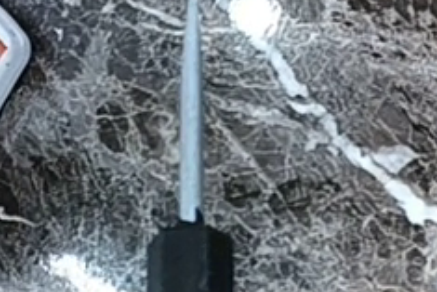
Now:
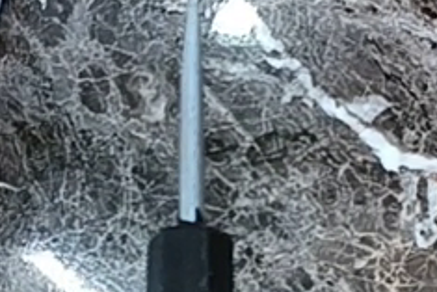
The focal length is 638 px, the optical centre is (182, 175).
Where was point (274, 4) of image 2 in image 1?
[298, 46]
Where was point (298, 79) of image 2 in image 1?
[323, 125]
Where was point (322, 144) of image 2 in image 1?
[346, 194]
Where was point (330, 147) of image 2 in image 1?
[354, 198]
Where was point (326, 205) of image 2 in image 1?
[349, 256]
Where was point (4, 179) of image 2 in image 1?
[21, 214]
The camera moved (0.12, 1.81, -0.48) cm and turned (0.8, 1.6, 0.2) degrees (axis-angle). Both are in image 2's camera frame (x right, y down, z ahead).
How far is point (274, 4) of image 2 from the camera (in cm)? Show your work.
Match in image 1: (298, 46)
Lens distortion: too large to triangulate
Estimated depth ≈ 20.7 cm
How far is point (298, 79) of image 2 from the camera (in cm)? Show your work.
Match in image 1: (323, 125)
Lens distortion: small
With the camera's turn undone = (323, 125) rotated by (-0.8, -1.6, -0.2) degrees = (304, 134)
Shift in y = 134 − 79 = 55 px
Pixels from centre = 134 − 175 = -41 px
Depth = (focal length × move down − pixels from centre × move ahead) ÷ shift = (638 × 1.81 − (-41) × (-0.48)) ÷ 55 = (1154.78 − 19.68) ÷ 55 = 1135.1 ÷ 55 = 20.6 cm
